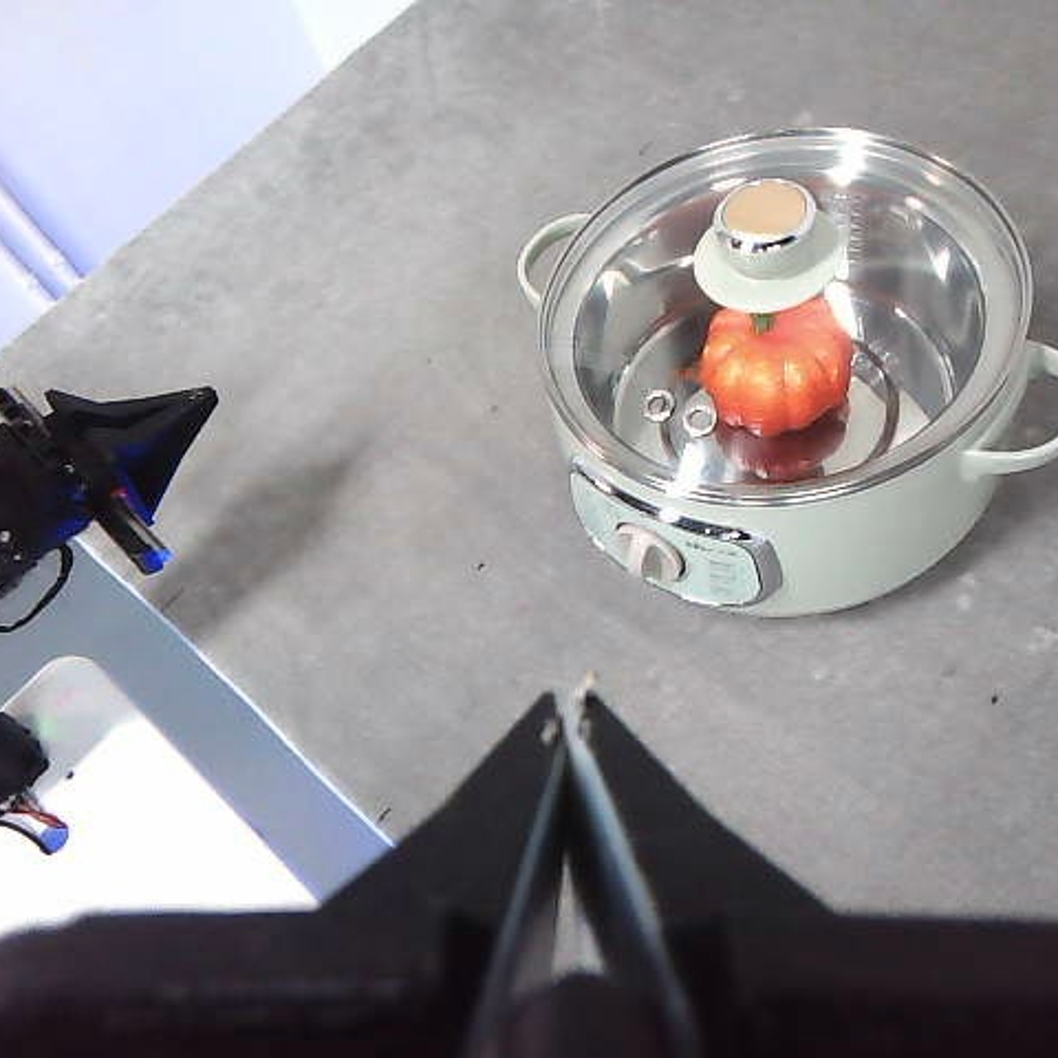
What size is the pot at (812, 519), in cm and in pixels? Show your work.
Physical size ≈ 23.9 cm
Edges: (568, 476), (1026, 258)
Size in pixels = √((1026 − 568)² + (476 − 258)²) = 507 px
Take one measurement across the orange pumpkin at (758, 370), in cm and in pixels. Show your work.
Physical size ≈ 7.9 cm
Edges: (699, 378), (848, 360)
Size in pixels = √((848 − 699)² + (378 − 360)²) = 150 px
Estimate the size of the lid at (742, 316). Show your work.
Physical size ≈ 23.5 cm
Edges: (543, 316), (1026, 316)
Size in pixels = 1026 − 543 = 483 px
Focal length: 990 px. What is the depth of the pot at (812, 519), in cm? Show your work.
Distance from the camera = focal length × physical size / size in pixels = 990 × 23.9 / 507 = 46.7 cm
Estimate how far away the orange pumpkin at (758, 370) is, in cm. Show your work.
Distance from the camera = focal length × physical size / size in pixels = 990 × 7.9 / 150 = 52.1 cm
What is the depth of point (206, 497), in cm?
69.1
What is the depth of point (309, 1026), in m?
0.053
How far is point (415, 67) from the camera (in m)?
0.892
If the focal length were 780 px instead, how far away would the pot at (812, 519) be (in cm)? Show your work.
Distance from the camera = focal length × physical size / size in pixels = 780 × 23.9 / 507 = 36.8 cm
